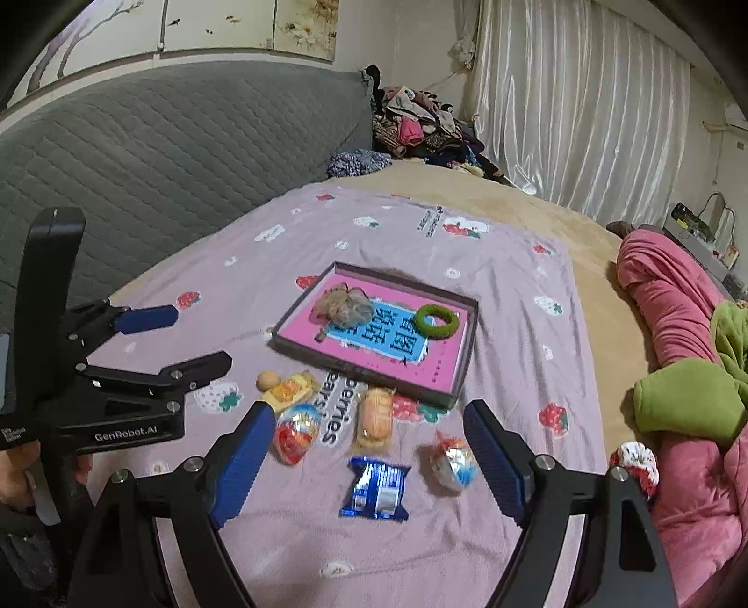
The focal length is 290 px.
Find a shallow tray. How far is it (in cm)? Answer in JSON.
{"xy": [370, 370], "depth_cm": 39.8}
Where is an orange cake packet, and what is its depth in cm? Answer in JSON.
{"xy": [374, 419], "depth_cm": 33.5}
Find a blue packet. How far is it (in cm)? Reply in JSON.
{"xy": [377, 487], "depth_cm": 27.5}
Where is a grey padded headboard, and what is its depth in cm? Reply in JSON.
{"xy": [164, 154], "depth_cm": 52.4}
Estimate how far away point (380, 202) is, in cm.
89.3
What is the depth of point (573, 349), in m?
0.47
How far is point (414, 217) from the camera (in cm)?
82.5
